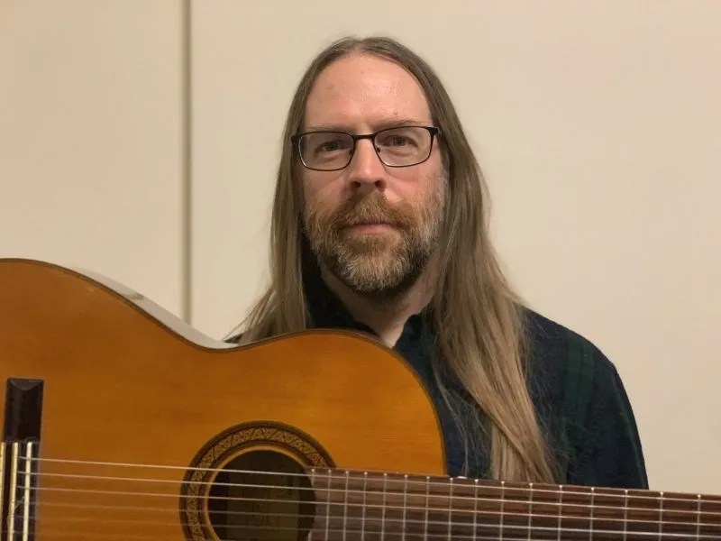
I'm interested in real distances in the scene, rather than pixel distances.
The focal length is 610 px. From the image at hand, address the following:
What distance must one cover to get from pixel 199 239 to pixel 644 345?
840 mm

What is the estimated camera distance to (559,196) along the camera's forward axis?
44.1 inches

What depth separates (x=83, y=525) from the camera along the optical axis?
631mm

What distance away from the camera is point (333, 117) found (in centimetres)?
84

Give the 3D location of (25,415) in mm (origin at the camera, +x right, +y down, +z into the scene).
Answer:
(-345, 149, 630)

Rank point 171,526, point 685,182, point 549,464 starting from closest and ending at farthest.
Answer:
point 171,526 → point 549,464 → point 685,182

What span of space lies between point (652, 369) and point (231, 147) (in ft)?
2.86

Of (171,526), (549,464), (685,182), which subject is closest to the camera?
(171,526)

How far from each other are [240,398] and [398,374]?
0.56ft

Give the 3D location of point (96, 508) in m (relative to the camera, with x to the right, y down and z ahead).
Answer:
(-0.27, 0.25, 0.64)

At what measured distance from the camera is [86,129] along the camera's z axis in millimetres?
1176

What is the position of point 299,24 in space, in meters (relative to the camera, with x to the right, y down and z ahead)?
(-0.11, -0.46, 1.15)

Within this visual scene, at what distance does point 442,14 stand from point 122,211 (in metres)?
0.71

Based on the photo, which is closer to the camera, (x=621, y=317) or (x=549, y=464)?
(x=549, y=464)

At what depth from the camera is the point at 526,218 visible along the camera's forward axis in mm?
1128

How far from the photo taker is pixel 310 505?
63 cm

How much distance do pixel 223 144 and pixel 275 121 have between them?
0.35 feet

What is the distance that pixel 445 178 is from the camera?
3.01 feet

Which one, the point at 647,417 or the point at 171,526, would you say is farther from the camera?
the point at 647,417

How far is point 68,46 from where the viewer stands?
1.18 m

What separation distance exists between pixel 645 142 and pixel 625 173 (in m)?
0.07

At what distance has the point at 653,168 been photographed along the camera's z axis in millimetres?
1099

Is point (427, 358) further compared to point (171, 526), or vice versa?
point (427, 358)
